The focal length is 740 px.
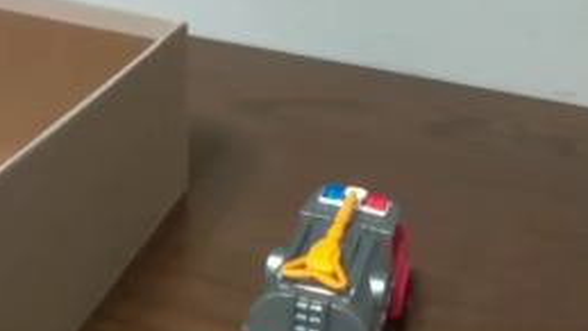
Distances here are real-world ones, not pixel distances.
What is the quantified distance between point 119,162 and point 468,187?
0.728 feet

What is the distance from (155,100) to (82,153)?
69mm

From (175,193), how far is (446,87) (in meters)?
0.265

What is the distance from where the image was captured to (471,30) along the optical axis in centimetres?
58.0

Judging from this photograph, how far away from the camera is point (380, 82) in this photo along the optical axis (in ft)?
1.944

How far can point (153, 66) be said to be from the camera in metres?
0.361

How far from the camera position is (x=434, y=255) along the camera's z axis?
0.399m

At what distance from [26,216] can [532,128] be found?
380 millimetres

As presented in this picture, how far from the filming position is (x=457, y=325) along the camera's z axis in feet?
1.157

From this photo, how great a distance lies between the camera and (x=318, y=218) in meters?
0.306

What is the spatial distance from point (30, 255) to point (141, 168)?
9.2cm

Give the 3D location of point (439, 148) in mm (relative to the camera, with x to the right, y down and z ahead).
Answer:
(103, -12, 505)

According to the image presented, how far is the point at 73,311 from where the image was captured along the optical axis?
0.335m

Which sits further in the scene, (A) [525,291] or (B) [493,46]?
(B) [493,46]

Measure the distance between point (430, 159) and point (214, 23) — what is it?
0.239m

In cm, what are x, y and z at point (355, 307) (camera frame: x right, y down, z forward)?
(2.3, 5.2, 26.8)

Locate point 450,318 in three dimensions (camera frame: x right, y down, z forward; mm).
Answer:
(78, 76, 356)

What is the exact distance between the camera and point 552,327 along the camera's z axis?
35.3 centimetres

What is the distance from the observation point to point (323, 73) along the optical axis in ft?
1.957
